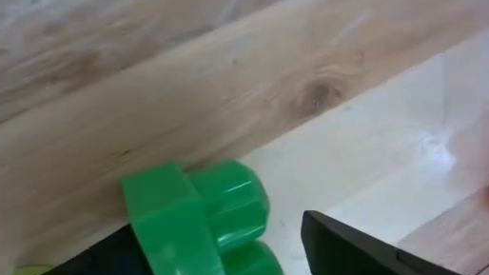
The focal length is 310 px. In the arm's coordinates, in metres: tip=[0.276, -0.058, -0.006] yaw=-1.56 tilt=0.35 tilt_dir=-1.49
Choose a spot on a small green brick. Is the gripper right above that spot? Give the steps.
Small green brick: pixel (204, 246)
Going straight down, the gripper lands at: (235, 225)
Gap right in the image ≈ -0.022 m
Gap up in the image ≈ 0.012 m (as if seen from straight overhead; perspective puts the point's pixel below the landing spot)
Image right, in the arm's axes = (cos(yaw), sin(yaw)) = (cos(-1.56), sin(-1.56)) = (0.011, -1.000)
Image up, in the arm's axes = (-sin(yaw), cos(yaw)) = (1.000, 0.011)
Move = gap right · image right + gap up · image up = -0.022 · (0.011, -1.000) + 0.012 · (1.000, 0.011) = (0.012, 0.022) m
New position = tip + move = (0.276, -0.058) + (0.012, 0.022) = (0.288, -0.036) m
Distance to move = √(0.012² + 0.022²) = 0.025 m
Lined up (within 0.02 m)? 0.025 ≥ 0.02, so no
